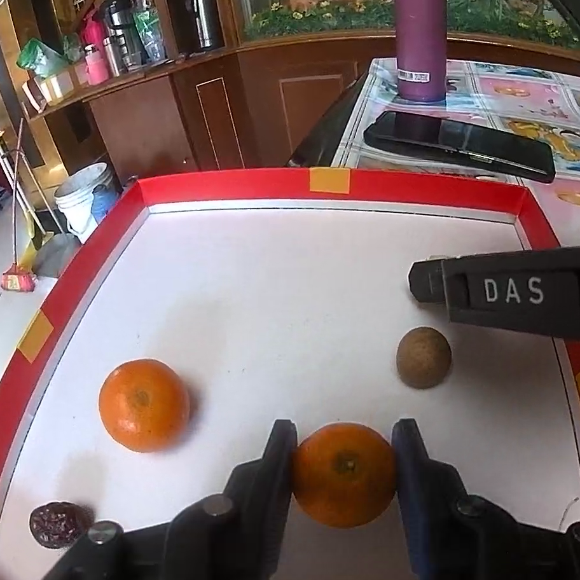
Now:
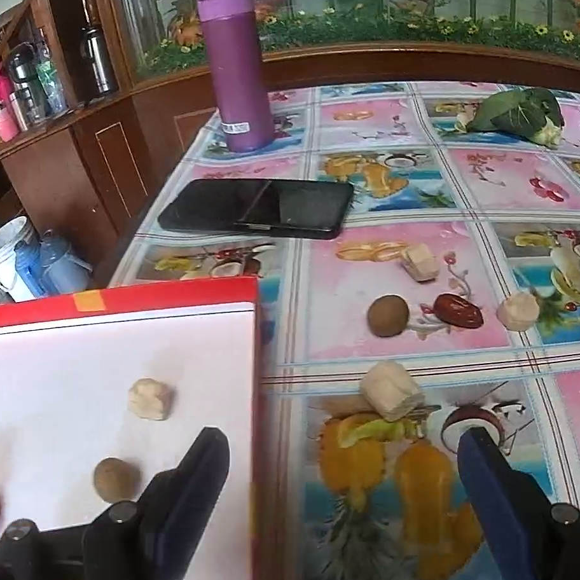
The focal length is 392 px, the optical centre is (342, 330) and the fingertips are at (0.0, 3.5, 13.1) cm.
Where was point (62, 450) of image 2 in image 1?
[305, 329]
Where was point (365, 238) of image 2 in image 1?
[574, 188]
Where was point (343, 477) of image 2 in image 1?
out of view
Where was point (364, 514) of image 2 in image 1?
out of view
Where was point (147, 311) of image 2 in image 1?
[403, 204]
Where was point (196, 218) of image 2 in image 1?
[409, 140]
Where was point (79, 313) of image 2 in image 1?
[309, 193]
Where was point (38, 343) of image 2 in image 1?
[238, 221]
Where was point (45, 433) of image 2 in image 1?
[272, 310]
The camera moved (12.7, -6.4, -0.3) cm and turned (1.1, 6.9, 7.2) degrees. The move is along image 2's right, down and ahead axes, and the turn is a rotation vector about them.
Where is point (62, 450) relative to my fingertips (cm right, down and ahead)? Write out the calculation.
Same point in image 1: (305, 329)
Lens distortion: too large to triangulate
Depth by eye ≈ 17.7 cm
Right of the camera ≈ -16.3 cm
Down from the camera ≈ 7.0 cm
Offset = (right, down, depth) − fingertips = (-16.3, 7.0, 17.7) − (0.0, 3.5, 13.1) = (-16.3, 3.5, 4.6) cm
Is that point where the fingertips would close? no
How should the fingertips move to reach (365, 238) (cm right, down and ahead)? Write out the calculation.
Same point in image 1: (574, 188)
Lens distortion: too large to triangulate
Depth by eye ≈ 29.6 cm
Right of the camera ≈ 1.8 cm
Down from the camera ≈ -7.1 cm
Offset = (right, down, depth) − fingertips = (1.8, -7.1, 29.6) − (0.0, 3.5, 13.1) = (1.8, -10.6, 16.5) cm
Is that point where the fingertips would close? no
